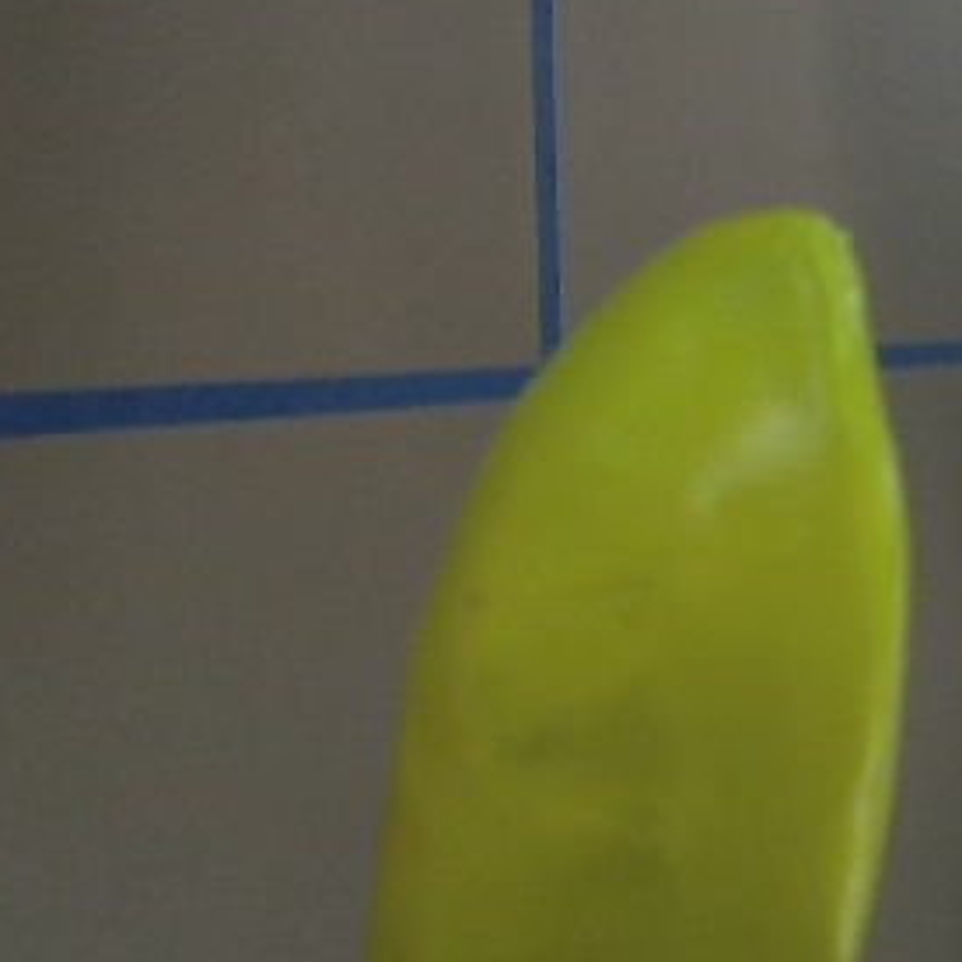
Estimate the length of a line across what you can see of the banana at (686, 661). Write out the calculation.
Physical span ≈ 4.1 cm
Opposite edges: (424, 620), (901, 696)
Apparent span = √((901 − 424)² + (696 − 620)²) = 483 px
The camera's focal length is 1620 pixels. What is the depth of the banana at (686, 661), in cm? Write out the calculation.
Distance = focal length × physical span / apparent span = 1620 × 4.1 / 483 = 13.8 cm
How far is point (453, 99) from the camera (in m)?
0.461
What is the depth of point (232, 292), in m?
0.401
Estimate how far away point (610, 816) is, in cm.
12.6
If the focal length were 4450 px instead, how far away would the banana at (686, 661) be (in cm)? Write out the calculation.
Distance = focal length × physical span / apparent span = 4450 × 4.1 / 483 = 37.8 cm
